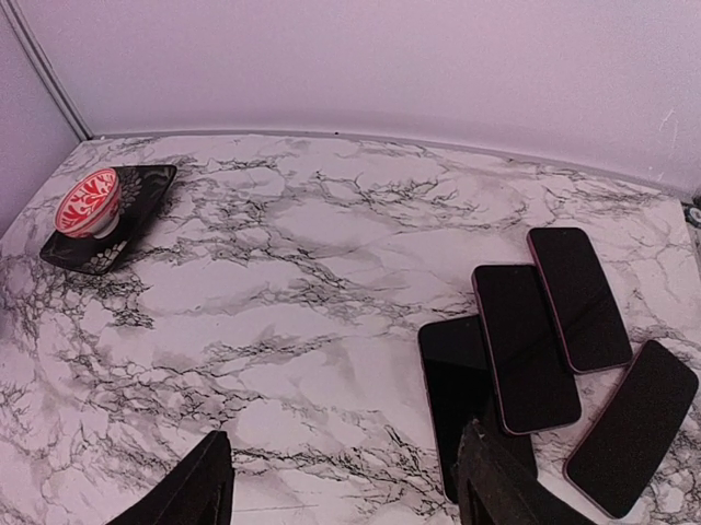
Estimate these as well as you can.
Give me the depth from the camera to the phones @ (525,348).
26.6 centimeters
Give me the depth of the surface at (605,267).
30.9 centimeters
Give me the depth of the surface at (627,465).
19.7 centimeters
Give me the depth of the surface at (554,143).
40.4 centimeters
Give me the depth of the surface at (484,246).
34.9 centimeters
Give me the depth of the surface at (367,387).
28.9 centimeters
